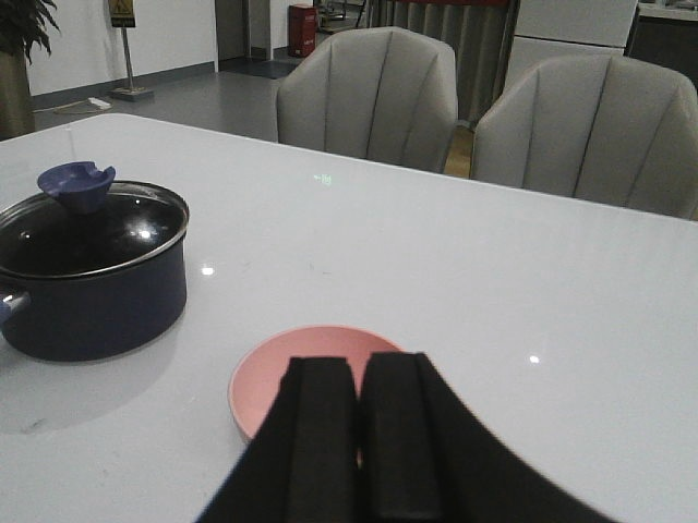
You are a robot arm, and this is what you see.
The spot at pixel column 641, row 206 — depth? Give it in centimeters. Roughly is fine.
Roughly 118 centimeters from the viewpoint.
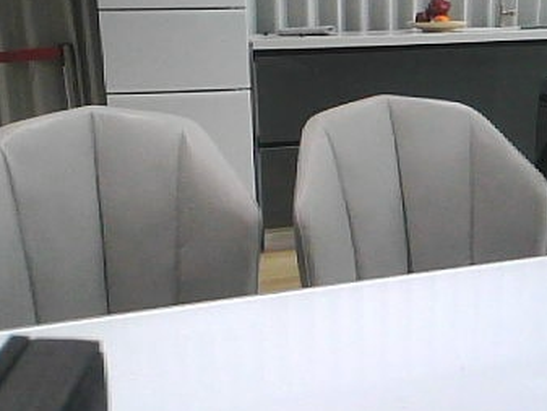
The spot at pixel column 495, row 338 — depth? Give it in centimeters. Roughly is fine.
Roughly 78 centimeters from the viewpoint.
